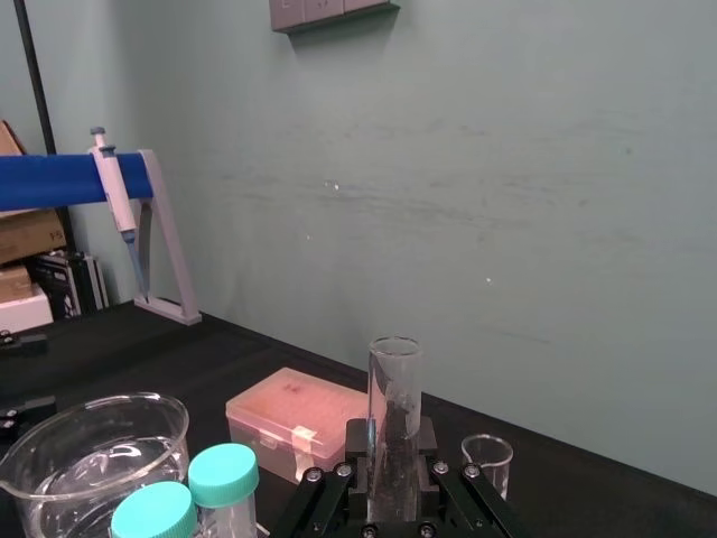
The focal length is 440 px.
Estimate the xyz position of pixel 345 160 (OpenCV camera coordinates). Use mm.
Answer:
(-33, -222, 851)

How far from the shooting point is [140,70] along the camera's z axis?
1.18 meters

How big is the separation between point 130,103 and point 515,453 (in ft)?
4.40

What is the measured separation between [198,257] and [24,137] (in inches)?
47.40

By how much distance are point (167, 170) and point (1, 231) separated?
0.76 meters

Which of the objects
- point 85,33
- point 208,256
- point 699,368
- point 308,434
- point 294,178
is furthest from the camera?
point 85,33

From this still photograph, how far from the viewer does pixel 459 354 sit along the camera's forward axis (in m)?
0.81

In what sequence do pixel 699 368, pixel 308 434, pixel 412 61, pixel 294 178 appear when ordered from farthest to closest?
1. pixel 294 178
2. pixel 412 61
3. pixel 699 368
4. pixel 308 434

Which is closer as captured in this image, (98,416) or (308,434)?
(98,416)

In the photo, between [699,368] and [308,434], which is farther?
[699,368]

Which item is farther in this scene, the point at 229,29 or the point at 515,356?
the point at 229,29

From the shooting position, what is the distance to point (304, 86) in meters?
0.87

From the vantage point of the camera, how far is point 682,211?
55.6 centimetres

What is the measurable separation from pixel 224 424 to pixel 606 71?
2.083 ft

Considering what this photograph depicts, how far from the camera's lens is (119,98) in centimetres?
128.3

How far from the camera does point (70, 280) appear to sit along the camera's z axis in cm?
150.3

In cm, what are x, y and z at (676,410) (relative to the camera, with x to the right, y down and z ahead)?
(44.2, 19.0, 61.7)

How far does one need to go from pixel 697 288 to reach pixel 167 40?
1.21m

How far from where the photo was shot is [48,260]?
155.1cm

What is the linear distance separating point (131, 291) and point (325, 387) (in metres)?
1.39

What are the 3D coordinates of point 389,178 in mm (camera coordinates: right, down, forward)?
(48, -177, 803)

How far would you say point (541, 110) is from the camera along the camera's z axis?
0.62m

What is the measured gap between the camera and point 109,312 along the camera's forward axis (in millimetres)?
780
